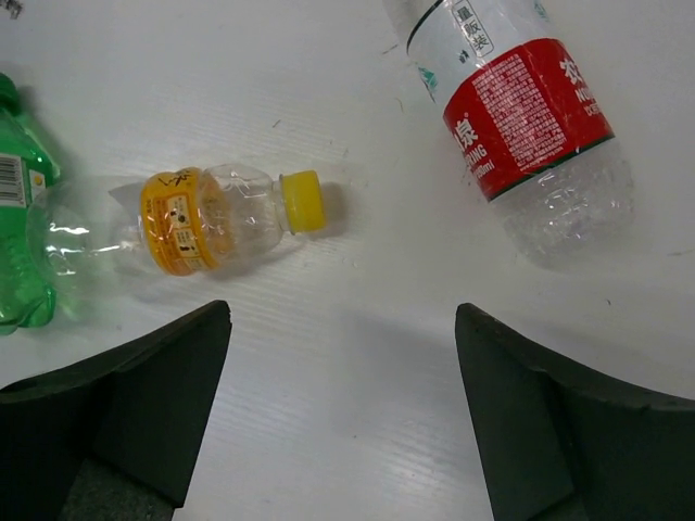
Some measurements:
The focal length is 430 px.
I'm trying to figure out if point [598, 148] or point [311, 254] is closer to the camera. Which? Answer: point [598, 148]
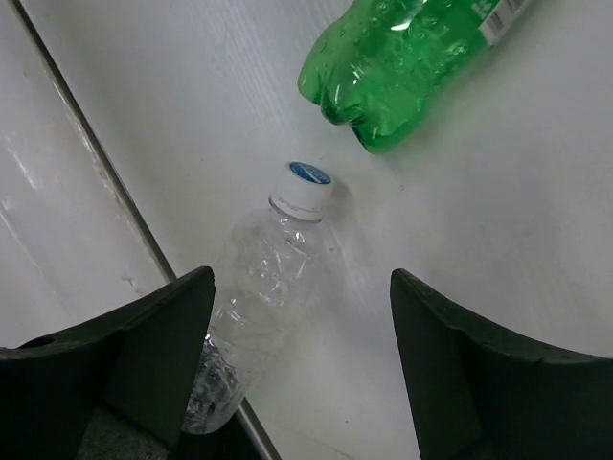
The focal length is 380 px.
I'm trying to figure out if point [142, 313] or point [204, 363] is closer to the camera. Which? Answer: point [142, 313]
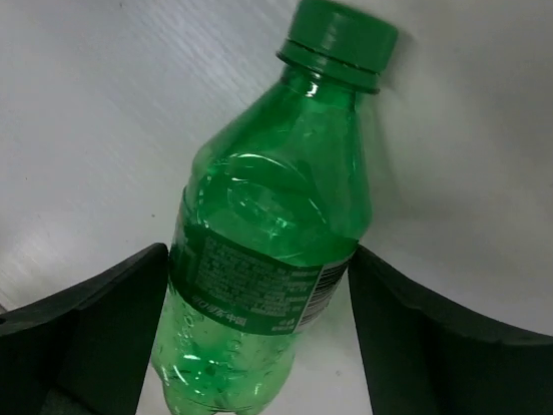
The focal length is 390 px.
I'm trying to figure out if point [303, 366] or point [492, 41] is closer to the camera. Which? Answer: point [492, 41]
